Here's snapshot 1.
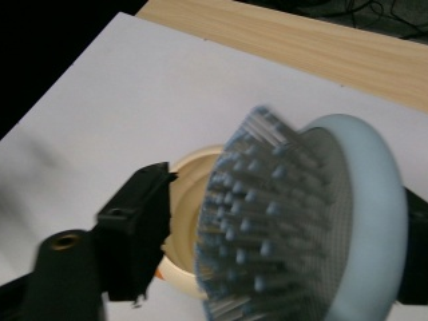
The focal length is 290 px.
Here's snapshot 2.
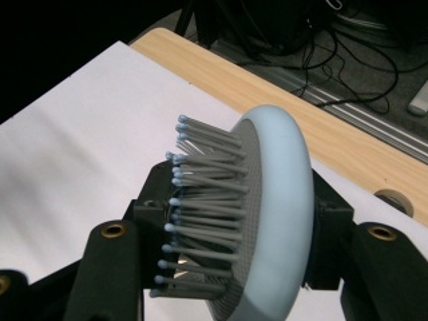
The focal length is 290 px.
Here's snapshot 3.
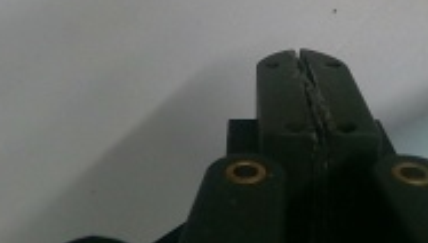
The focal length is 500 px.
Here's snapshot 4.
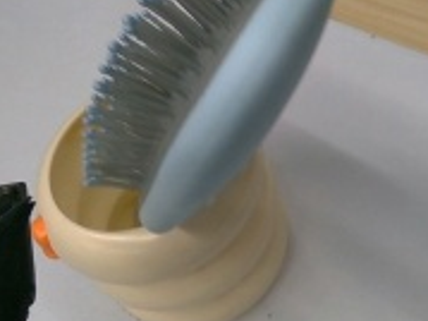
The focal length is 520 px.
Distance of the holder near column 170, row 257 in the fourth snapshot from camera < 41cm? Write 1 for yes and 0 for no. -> 1
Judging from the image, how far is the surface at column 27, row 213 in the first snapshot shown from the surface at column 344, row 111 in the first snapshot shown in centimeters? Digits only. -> 39.3
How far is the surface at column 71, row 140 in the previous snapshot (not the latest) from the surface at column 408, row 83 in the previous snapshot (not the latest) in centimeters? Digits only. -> 9.0
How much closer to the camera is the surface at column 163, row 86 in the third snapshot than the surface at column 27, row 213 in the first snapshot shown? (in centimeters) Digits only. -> 24.4
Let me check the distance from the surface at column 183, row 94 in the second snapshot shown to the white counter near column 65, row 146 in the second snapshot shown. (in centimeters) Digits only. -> 21.0
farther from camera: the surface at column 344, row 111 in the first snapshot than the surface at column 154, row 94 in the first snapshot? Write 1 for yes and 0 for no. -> 0
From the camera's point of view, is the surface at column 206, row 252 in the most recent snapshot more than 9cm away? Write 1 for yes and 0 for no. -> 1
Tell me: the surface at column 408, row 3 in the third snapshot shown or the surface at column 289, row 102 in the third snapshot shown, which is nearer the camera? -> surface at column 289, row 102 in the third snapshot shown
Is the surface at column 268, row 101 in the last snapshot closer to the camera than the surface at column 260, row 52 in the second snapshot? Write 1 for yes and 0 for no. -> 1
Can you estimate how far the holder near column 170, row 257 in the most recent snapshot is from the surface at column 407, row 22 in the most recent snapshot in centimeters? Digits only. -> 27.7
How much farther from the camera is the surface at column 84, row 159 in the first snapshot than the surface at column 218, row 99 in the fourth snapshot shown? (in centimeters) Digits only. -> 27.7
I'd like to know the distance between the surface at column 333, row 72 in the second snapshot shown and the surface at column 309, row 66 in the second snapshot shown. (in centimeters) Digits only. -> 11.7
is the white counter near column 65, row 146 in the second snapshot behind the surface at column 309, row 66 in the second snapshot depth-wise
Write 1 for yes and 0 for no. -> 0
